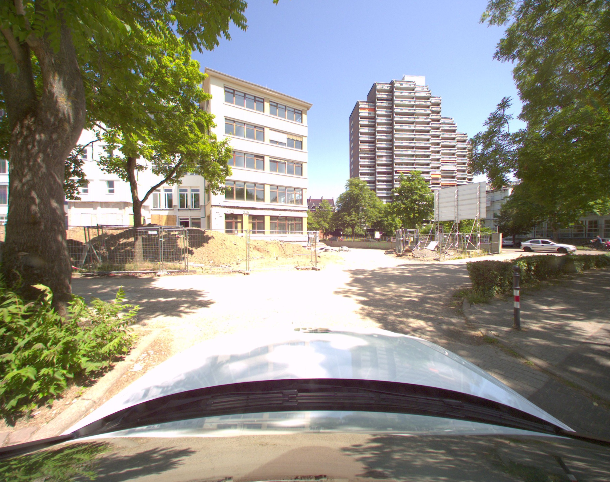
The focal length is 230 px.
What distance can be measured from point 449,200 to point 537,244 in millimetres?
10908

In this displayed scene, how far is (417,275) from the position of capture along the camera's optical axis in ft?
32.4

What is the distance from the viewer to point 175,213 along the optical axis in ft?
106

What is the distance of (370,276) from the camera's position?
9626 mm

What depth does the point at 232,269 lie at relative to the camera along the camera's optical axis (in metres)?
11.6

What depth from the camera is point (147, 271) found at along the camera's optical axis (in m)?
9.84

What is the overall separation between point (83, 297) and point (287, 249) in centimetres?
1849

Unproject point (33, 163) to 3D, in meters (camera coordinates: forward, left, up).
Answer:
(2.63, 3.18, 0.87)

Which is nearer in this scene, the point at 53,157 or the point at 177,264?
the point at 53,157

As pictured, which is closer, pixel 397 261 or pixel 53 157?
pixel 53 157

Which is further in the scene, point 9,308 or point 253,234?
point 253,234

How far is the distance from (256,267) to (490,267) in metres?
9.61

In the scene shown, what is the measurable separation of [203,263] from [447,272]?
12.9 meters

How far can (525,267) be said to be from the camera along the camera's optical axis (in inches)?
275

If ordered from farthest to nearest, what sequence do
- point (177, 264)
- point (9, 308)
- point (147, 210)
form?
point (147, 210) > point (177, 264) > point (9, 308)

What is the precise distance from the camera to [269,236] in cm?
3089

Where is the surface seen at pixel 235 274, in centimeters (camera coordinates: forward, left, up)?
(1032, 335, -153)

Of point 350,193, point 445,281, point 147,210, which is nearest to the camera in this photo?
point 445,281

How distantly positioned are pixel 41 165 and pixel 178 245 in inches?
484

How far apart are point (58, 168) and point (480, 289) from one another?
8344 mm

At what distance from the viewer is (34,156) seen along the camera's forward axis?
263 cm

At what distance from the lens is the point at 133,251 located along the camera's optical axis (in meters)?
10.2

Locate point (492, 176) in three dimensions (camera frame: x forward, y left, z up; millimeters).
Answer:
(7264, -5848, 1975)
